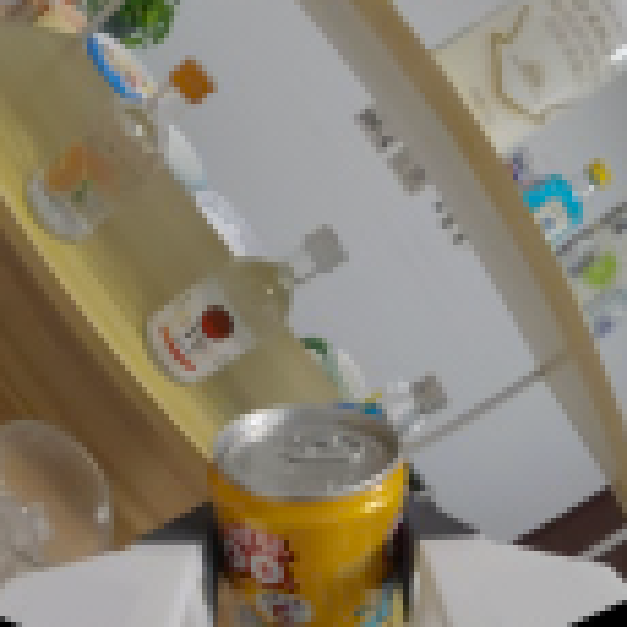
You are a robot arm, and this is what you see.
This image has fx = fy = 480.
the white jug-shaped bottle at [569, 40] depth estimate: 14.3 centimeters
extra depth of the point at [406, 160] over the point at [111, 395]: 150.1 centimeters
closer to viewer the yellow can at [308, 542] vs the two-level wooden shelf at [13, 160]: The yellow can
